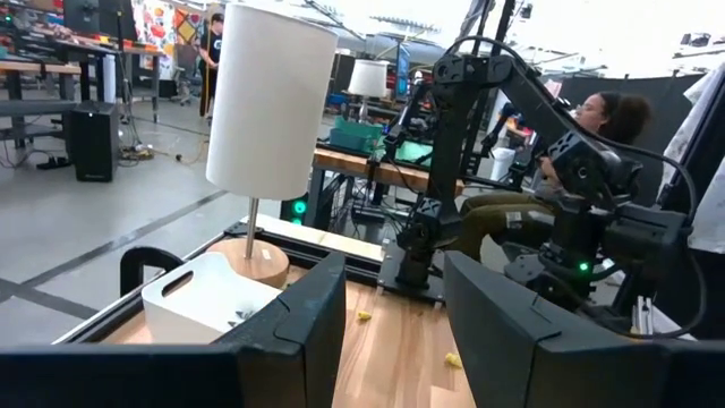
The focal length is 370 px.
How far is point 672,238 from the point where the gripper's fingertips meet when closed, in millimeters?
428

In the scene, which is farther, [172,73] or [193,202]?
[172,73]

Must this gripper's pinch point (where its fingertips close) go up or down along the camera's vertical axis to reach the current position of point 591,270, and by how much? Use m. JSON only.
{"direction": "down", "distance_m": 0.063}

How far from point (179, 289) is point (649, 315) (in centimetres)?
71.1

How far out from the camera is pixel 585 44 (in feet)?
14.066

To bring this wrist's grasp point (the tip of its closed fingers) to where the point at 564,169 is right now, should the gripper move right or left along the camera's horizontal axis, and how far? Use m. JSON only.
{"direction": "right", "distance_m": 0.236}

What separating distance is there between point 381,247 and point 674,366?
0.800 m

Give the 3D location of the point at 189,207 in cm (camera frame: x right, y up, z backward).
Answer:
(-142.7, -0.8, -298.1)

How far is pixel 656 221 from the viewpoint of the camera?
0.408 m

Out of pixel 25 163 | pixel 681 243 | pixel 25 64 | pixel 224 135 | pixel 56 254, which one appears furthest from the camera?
pixel 25 163

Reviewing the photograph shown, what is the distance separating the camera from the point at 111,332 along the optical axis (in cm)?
46.2

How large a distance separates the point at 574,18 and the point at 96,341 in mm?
5308

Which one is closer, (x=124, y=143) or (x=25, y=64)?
(x=25, y=64)

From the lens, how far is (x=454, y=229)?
0.640 m

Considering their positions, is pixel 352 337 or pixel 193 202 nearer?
pixel 352 337

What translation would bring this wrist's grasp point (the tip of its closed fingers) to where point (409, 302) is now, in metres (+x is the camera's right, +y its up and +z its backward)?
(0.070, -0.152, -0.550)

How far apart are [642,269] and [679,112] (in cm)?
307.2

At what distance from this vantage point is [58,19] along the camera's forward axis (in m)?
3.637

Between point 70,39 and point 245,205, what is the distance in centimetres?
241.8

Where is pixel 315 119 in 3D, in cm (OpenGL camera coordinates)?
(-7.2, 12.8, -53.8)

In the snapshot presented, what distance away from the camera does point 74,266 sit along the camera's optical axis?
1969 mm

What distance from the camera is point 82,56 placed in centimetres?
351.2

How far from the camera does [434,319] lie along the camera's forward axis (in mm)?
624

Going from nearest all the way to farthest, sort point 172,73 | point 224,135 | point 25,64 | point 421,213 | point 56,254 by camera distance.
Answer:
point 224,135 < point 421,213 < point 56,254 < point 25,64 < point 172,73

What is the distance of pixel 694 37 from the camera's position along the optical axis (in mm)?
3730

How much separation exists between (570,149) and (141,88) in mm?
6380

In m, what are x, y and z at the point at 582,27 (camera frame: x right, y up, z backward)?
(2.559, 2.102, -4.260)
